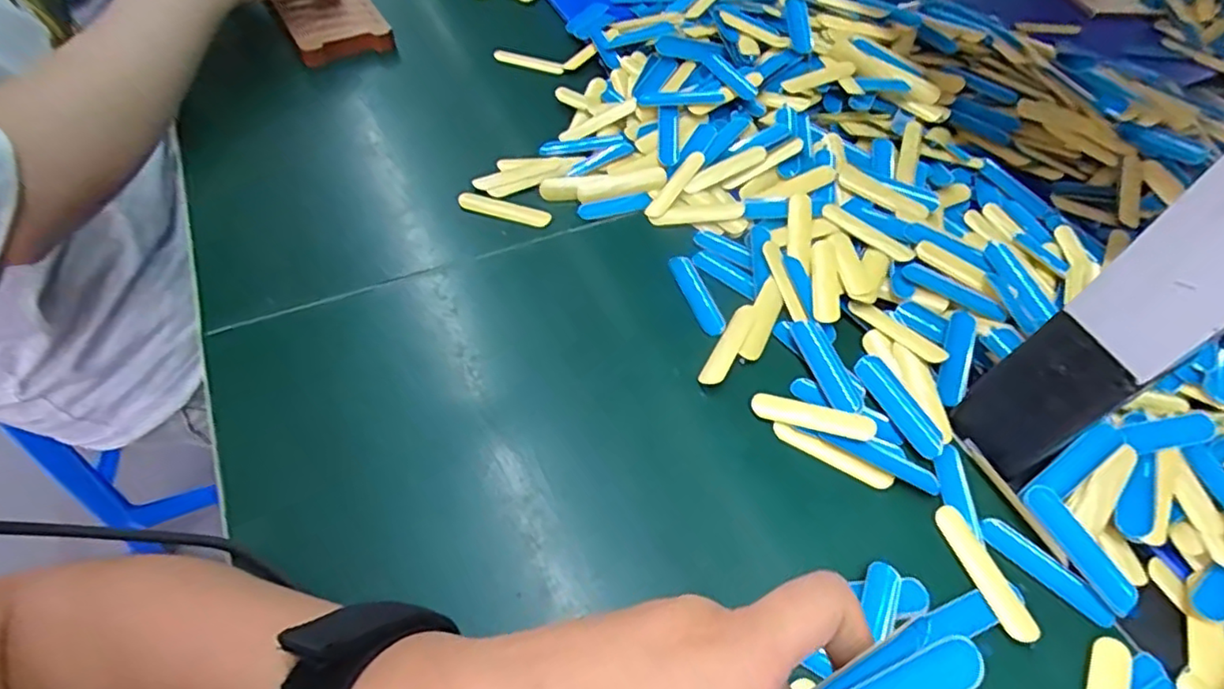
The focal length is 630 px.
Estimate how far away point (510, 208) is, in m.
0.41
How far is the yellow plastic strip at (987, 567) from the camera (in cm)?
28.9
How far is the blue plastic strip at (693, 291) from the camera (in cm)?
38.1
